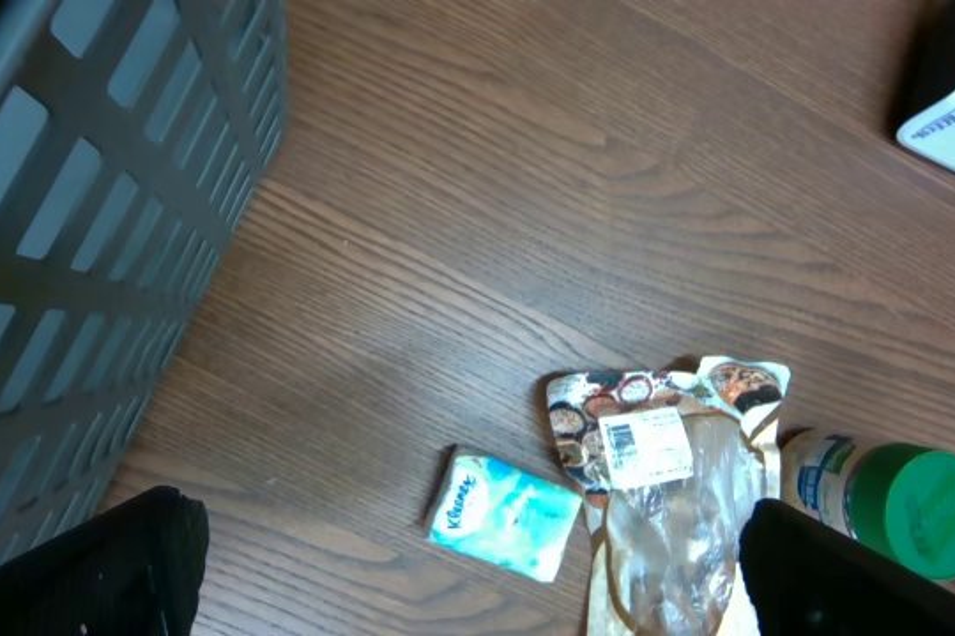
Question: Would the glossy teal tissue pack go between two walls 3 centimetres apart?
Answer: No.

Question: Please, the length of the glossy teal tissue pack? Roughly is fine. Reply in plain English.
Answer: I make the glossy teal tissue pack about 8 centimetres.

